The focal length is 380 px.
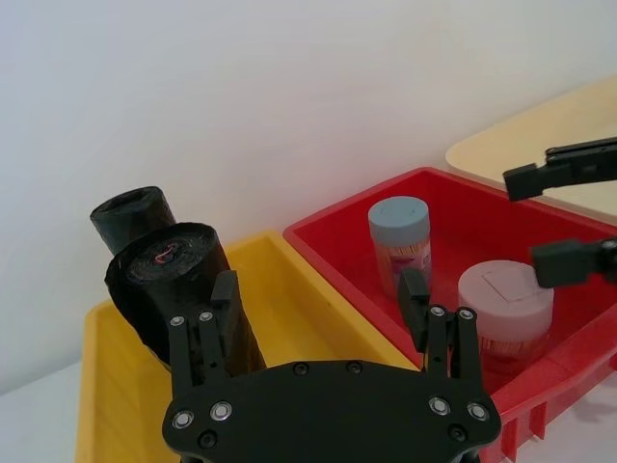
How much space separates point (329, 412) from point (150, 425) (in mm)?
245

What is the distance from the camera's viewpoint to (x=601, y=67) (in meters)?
0.534

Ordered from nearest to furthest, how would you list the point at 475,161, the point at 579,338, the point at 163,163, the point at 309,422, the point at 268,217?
the point at 309,422, the point at 579,338, the point at 163,163, the point at 268,217, the point at 475,161

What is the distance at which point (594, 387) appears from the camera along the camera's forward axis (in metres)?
0.239

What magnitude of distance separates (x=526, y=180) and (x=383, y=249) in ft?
0.449

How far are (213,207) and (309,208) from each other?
0.107 meters

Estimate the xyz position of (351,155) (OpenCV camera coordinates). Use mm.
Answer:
(49, -85, 424)

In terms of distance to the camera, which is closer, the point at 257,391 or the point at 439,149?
the point at 257,391

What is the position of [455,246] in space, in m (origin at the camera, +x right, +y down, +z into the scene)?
(0.154, 0.015, 0.394)

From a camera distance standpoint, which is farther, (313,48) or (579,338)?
(313,48)

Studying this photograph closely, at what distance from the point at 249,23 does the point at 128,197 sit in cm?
19.0

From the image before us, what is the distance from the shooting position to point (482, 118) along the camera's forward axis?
48.1 cm

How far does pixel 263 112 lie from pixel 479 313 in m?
0.266

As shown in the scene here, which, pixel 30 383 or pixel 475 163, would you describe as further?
pixel 475 163

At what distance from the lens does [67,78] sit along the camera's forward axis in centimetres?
29.3

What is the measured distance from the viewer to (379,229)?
313mm

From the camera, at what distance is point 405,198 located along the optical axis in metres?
0.333

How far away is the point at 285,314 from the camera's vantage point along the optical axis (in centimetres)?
36.6

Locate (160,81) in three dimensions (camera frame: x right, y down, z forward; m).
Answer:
(-0.125, -0.128, 0.321)

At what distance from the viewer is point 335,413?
0.103 meters

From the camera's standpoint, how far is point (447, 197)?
393mm

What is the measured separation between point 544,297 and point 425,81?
0.313 meters

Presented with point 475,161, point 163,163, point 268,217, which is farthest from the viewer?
point 475,161
